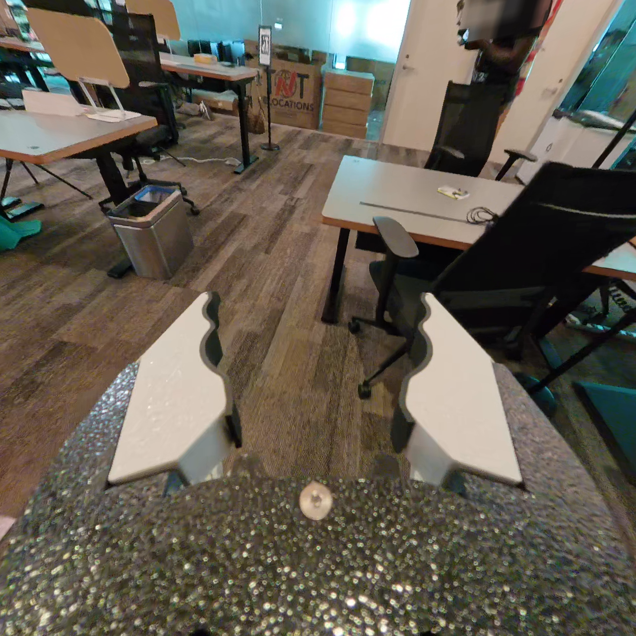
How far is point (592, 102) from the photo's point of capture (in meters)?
3.511

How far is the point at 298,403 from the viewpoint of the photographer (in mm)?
1177

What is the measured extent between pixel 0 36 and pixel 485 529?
4829mm

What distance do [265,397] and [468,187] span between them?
142.0cm

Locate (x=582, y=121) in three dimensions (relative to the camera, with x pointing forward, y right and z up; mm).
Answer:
(2778, 2750, 2043)

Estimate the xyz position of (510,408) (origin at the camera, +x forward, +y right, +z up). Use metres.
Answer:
(0.072, 0.052, -0.025)

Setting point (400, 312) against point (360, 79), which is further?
point (360, 79)

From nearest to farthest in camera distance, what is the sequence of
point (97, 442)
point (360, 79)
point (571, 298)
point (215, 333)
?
point (97, 442) → point (215, 333) → point (571, 298) → point (360, 79)

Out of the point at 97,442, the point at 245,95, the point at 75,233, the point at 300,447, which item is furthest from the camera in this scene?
the point at 245,95

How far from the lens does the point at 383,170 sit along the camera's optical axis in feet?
4.537

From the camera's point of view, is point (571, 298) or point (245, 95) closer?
point (571, 298)

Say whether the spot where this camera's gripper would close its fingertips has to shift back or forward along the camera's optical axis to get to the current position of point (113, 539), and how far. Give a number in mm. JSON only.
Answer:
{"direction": "back", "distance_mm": 105}

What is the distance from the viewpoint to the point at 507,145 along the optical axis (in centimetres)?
397.3

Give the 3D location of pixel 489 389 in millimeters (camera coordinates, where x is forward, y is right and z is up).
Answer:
(78, 50, -21)

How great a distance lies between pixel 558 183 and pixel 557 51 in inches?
187.07

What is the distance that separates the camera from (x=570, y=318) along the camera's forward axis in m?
1.700

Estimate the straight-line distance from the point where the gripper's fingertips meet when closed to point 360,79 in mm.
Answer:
5023

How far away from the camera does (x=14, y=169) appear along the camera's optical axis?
238.2 centimetres

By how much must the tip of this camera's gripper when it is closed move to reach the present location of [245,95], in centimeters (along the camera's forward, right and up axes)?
(241.7, -70.0, 213.1)

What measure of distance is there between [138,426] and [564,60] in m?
5.487

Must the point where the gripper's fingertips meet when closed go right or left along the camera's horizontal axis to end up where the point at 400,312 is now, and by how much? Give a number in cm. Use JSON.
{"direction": "right", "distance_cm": 29.7}

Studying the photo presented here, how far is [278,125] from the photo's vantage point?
4.354 m

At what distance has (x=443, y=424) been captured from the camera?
0.068 m

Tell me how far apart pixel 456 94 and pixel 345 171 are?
3.674 feet

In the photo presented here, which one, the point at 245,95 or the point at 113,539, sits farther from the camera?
the point at 245,95

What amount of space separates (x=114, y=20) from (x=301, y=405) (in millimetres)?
2553

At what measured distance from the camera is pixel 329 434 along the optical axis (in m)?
1.100
